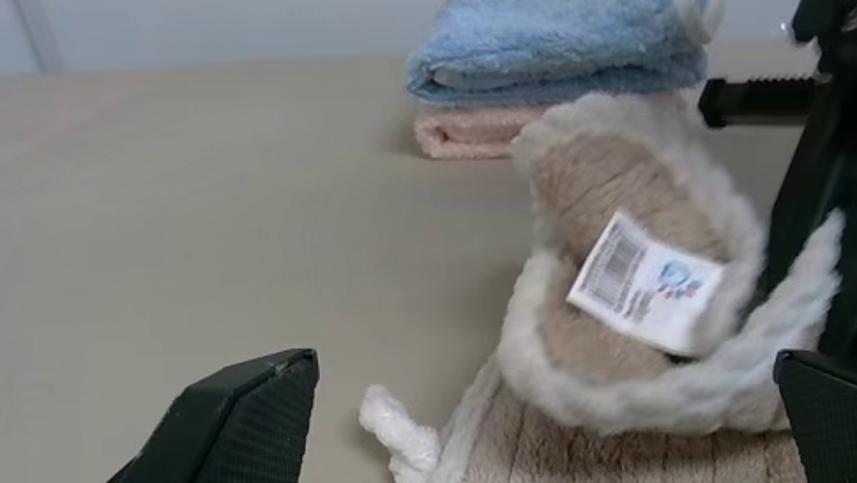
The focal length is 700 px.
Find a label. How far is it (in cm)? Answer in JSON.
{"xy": [645, 283], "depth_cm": 17.1}
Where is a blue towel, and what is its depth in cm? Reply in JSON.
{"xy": [562, 18], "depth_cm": 34.8}
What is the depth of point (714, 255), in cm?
17.0
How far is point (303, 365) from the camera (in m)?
0.097
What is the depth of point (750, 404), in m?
0.149
